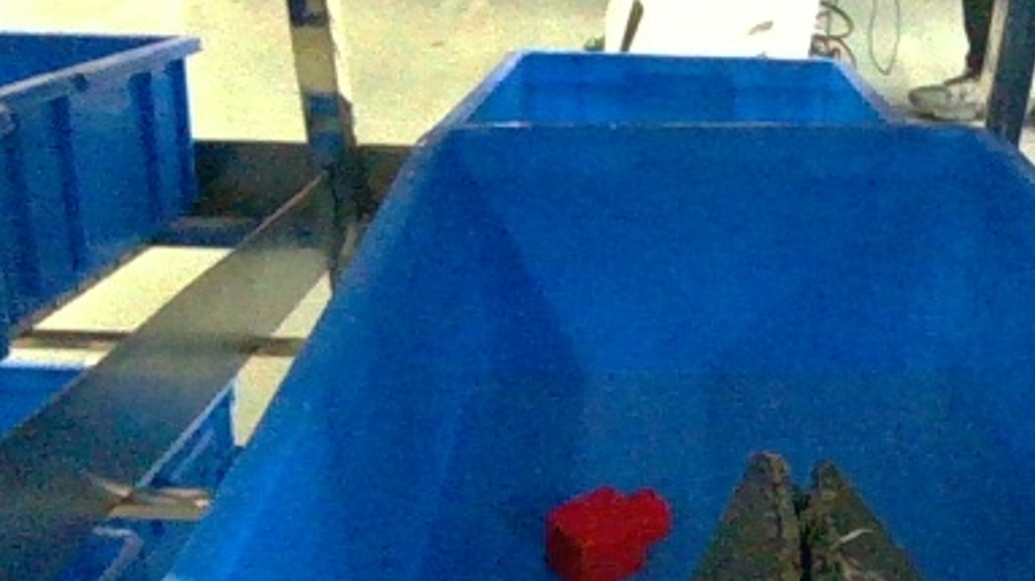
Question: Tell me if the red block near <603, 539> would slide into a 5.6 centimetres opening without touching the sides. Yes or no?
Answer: Yes

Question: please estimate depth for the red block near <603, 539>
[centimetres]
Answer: ~49.8 centimetres

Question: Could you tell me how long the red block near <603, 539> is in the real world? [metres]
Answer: ~0.064 metres

